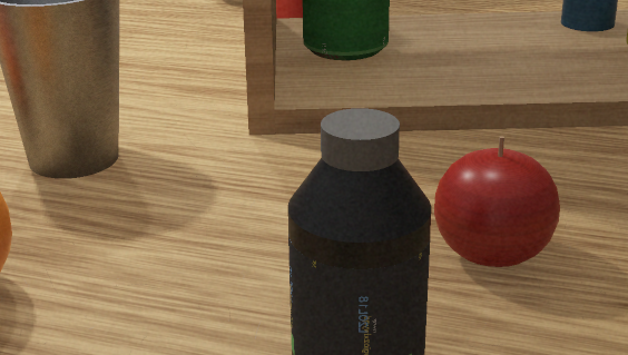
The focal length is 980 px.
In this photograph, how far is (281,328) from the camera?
0.454 metres

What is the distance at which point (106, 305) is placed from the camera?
0.472m

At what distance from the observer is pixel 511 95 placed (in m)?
0.659

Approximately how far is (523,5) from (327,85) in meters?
0.300

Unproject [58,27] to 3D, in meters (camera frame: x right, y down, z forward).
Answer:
(-0.143, -0.084, 0.542)

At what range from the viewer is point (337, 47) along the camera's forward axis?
0.714 meters

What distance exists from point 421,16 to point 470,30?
0.053m

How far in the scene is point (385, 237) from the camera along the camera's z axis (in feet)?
1.198

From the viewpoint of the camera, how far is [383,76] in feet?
2.278

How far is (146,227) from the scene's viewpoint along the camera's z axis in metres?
0.540

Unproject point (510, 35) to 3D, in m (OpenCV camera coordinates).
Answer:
(0.154, -0.112, 0.770)

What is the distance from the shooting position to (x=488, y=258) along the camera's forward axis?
48.0cm
